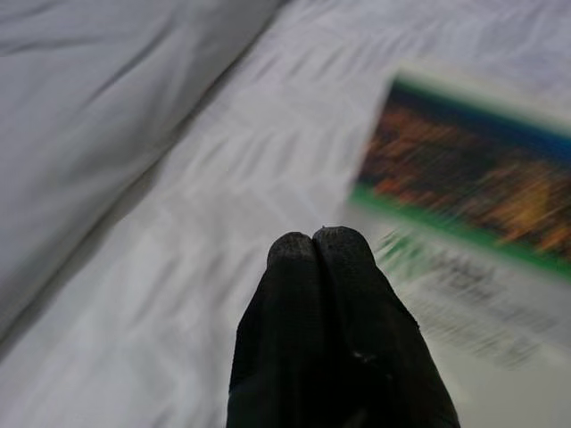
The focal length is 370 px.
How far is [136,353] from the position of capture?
0.534ft

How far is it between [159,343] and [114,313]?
2.6 centimetres

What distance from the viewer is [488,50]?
222mm

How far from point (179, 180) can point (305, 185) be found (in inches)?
2.70

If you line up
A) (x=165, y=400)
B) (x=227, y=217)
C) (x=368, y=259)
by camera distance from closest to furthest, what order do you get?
(x=368, y=259), (x=165, y=400), (x=227, y=217)

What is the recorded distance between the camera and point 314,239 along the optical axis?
0.304ft

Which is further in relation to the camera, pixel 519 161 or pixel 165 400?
pixel 519 161

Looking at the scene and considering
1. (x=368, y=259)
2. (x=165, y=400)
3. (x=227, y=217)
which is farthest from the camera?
(x=227, y=217)

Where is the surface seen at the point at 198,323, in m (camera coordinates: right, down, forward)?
(-0.042, 0.050, 0.168)

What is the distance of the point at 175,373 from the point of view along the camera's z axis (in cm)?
16.0

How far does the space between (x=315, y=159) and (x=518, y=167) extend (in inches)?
4.20

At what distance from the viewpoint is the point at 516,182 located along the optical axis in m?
0.185

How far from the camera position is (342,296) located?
0.065 meters

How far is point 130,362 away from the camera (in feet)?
0.529

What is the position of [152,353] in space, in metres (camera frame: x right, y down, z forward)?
(-0.062, 0.063, 0.163)

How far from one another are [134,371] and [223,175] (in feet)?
0.342

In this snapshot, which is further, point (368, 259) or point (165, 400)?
point (165, 400)

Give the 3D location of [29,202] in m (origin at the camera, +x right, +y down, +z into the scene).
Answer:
(-0.115, -0.005, 0.159)

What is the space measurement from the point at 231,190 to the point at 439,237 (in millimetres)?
109

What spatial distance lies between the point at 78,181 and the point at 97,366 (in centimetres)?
8.5

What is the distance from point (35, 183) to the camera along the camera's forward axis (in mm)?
162

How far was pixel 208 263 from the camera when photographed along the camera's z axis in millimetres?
179
